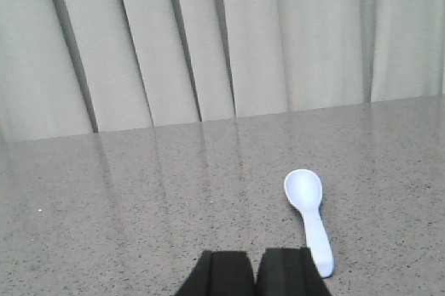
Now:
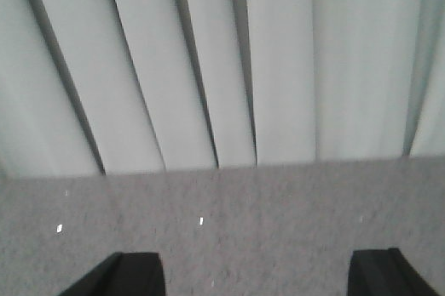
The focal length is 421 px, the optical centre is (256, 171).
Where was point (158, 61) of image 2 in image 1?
[146, 14]
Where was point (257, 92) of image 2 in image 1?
[232, 41]
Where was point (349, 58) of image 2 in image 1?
[307, 11]
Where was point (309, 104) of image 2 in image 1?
[277, 53]
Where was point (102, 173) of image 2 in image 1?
[95, 131]
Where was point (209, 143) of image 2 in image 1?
[191, 95]
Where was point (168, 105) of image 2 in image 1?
[155, 56]
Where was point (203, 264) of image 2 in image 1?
[185, 164]
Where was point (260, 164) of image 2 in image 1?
[239, 115]
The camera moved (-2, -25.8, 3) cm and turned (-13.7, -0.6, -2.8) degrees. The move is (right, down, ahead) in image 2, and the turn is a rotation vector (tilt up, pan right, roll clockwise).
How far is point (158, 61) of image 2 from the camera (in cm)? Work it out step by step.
Same point in image 1: (146, 14)
Lens distortion: small
Without the rotation = (146, 14) rotated by (13.7, 0.6, 2.8) degrees = (148, -120)
Shift in y = -120 - 61 = -181 px
Pixels from centre = -120 - 171 = -291 px
Depth = (focal length × move down - pixels from centre × move ahead) / shift = (421 × (-25.8) - (-291) × 3) / (-181) = (-10861.8 - (-873)) / (-181) = -9988.8 / (-181) = 55.2 cm
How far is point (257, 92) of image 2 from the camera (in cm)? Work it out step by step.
Same point in image 1: (232, 41)
Lens distortion: small
Without the rotation = (232, 41) rotated by (13.7, 0.6, 2.8) degrees = (244, -82)
Shift in y = -82 - 92 = -174 px
Pixels from centre = -82 - 171 = -253 px
Depth = (focal length × move down - pixels from centre × move ahead) / shift = (421 × (-25.8) - (-253) × 3) / (-174) = (-10861.8 - (-759)) / (-174) = -10102.8 / (-174) = 58.1 cm
